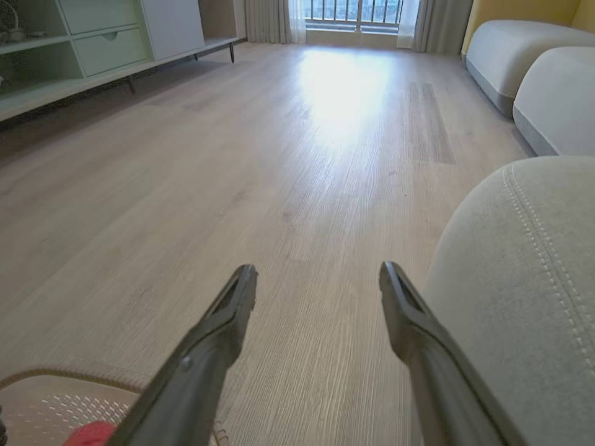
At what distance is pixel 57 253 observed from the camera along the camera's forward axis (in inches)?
28.46

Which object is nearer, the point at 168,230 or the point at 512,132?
the point at 168,230

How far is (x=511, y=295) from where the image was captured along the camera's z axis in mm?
205

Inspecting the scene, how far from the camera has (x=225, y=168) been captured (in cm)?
102.2

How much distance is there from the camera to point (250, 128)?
1302mm

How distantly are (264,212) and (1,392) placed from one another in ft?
1.918

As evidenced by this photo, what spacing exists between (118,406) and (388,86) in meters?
1.955

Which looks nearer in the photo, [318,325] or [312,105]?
[318,325]

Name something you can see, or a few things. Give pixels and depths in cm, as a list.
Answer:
- seat [569,279]: 17.6 cm
- wooden floor [290,155]: 109.9 cm

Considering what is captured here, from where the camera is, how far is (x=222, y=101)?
160.2 centimetres

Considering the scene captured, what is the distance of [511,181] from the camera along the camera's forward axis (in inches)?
11.34

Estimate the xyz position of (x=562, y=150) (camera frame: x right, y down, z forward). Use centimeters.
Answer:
(76.2, -21.0, 82.5)

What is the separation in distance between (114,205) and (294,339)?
65.1cm

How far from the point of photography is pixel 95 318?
577mm

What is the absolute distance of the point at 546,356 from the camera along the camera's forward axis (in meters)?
0.158

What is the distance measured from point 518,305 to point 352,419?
0.327 meters

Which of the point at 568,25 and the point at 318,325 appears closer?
the point at 318,325

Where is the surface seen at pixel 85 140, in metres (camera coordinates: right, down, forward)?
(-0.830, -0.323, 1.234)
